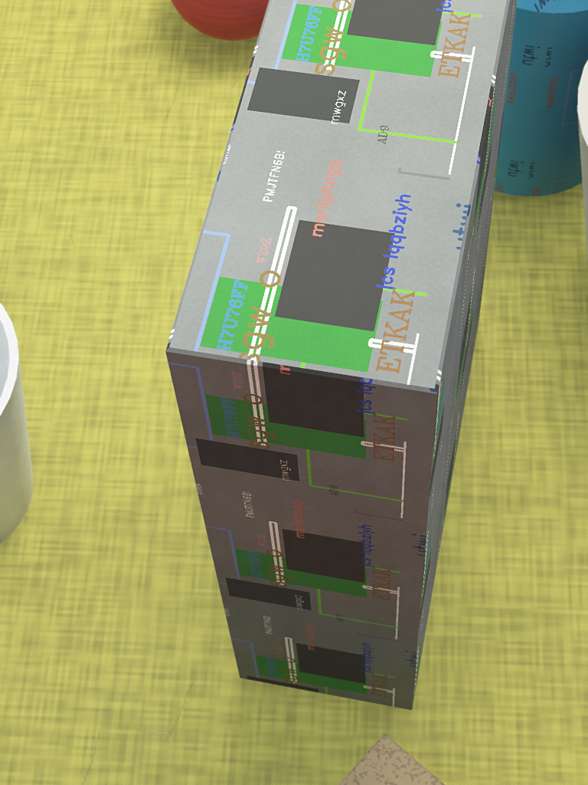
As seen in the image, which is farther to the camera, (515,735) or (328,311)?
(515,735)

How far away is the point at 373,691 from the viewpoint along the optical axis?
1.680 feet

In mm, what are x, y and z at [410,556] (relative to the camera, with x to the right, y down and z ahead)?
(33, 46, 406)

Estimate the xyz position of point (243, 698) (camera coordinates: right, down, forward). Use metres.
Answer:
(-0.018, 0.111, 0.526)

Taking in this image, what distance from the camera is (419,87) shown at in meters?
0.37

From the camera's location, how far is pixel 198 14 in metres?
0.66

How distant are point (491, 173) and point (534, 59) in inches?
4.63

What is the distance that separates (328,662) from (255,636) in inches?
1.09

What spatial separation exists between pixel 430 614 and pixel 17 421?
0.547ft

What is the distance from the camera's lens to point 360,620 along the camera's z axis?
17.95 inches

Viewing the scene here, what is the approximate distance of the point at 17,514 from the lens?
1.829ft

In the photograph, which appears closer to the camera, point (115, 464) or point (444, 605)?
point (444, 605)

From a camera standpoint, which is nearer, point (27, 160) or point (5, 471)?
point (5, 471)

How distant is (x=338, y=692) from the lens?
520 millimetres

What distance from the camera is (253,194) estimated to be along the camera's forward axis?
1.171 ft

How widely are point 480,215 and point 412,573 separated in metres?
0.10

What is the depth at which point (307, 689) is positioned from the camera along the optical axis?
52.5 centimetres
